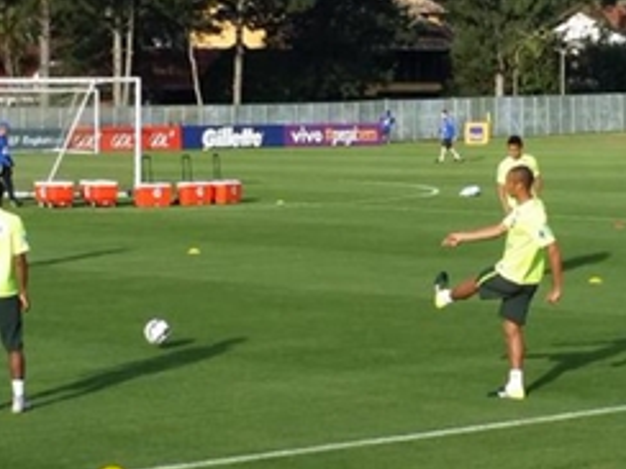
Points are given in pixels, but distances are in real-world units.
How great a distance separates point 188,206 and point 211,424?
28895mm

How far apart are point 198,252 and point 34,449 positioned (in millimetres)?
18173

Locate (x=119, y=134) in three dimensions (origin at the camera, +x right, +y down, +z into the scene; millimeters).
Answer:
(-6683, -3454, 77095)

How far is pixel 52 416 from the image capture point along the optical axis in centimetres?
1794

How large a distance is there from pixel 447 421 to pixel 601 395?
209 centimetres

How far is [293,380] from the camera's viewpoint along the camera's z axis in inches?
788

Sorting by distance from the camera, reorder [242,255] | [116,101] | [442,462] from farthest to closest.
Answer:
[116,101] > [242,255] > [442,462]

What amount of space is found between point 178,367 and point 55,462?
524 centimetres

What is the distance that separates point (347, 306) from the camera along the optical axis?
26.5 m

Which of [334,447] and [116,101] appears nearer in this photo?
[334,447]

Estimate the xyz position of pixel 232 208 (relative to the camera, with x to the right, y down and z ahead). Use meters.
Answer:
(-1.65, -0.52, 45.62)

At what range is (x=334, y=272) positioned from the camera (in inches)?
1222

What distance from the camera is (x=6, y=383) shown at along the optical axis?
65.0 ft

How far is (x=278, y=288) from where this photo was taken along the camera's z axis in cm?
2870

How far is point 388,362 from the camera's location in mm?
21224

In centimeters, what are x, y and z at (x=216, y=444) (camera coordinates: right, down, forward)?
(-71, 155, 1648)

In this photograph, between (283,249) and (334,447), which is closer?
(334,447)

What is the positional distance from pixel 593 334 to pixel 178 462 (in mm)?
8742

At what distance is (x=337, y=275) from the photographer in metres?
30.6

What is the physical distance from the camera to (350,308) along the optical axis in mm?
26182

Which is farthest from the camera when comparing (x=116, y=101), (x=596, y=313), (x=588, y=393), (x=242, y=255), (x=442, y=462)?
(x=116, y=101)

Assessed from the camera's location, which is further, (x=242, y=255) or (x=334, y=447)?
(x=242, y=255)

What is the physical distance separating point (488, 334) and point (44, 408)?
6420 millimetres
